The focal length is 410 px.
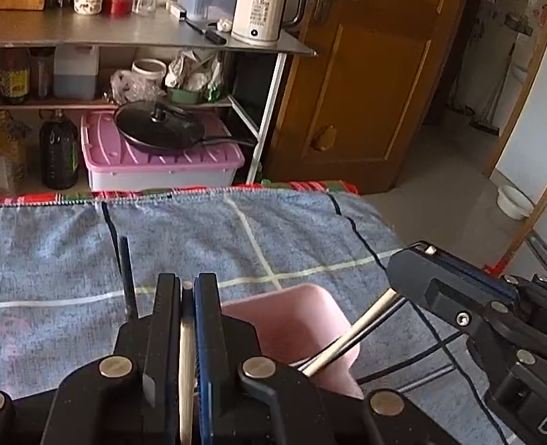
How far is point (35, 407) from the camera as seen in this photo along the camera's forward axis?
66 millimetres

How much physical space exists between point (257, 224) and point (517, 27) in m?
3.90

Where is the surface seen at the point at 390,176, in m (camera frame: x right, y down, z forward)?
(0.608, -0.221, 2.069)

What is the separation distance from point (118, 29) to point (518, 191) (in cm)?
262.0

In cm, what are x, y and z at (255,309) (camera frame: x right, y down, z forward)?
(-1.1, 5.9, 27.8)

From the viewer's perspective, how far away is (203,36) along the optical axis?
113.4 cm

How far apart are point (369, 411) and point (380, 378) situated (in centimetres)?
37.2

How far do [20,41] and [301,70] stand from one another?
93.8cm

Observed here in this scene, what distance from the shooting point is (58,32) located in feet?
3.05

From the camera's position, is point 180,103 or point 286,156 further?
point 286,156

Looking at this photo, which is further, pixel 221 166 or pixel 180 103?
pixel 180 103

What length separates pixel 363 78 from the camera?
1.55 metres

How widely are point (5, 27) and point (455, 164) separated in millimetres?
2789

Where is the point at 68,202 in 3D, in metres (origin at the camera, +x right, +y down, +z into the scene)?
(-0.254, -0.022, 0.469)

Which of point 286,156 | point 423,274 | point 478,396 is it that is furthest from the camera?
point 286,156

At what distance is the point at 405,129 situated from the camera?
1.87m

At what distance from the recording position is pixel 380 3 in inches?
52.94

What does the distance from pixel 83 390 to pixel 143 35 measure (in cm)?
116.8

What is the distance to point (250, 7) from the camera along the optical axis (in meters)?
1.08

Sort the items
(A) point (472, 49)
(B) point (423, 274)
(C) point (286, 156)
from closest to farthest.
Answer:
(B) point (423, 274) → (C) point (286, 156) → (A) point (472, 49)

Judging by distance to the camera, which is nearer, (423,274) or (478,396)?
(423,274)

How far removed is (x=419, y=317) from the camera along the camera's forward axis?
49.0cm

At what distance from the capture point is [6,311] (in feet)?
1.10
